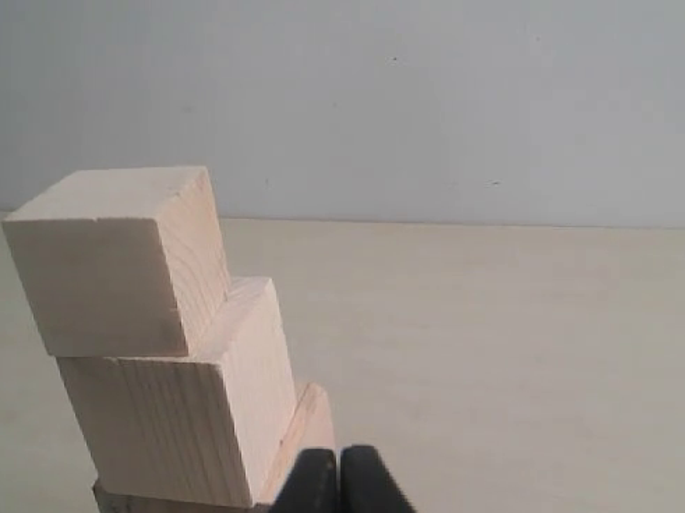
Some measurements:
Q1. What gripper opening do I need for the top cube @ column 116, row 250 in centimeters?
A1. Somewhere near 5.4 centimetres.

